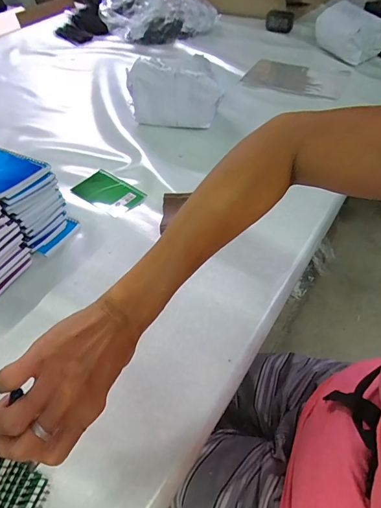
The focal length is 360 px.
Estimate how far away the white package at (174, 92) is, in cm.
76.9
